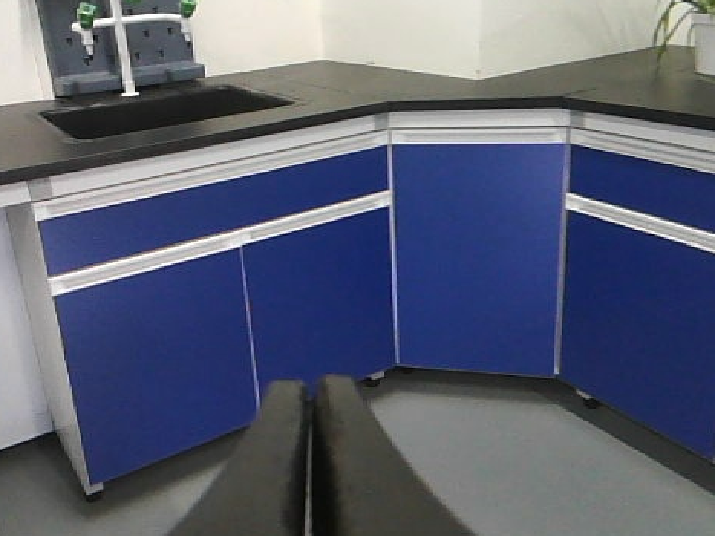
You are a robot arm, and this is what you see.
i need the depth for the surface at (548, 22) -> 1.91 m
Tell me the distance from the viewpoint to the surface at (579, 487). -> 1.65 m
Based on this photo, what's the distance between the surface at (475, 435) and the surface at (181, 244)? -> 0.84 m
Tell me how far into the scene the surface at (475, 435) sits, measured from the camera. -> 1.83 m
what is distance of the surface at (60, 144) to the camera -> 1.42 m
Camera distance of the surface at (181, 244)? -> 1.50 m
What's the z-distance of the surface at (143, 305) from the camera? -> 1.49 m
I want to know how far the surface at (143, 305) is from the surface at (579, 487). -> 0.98 m
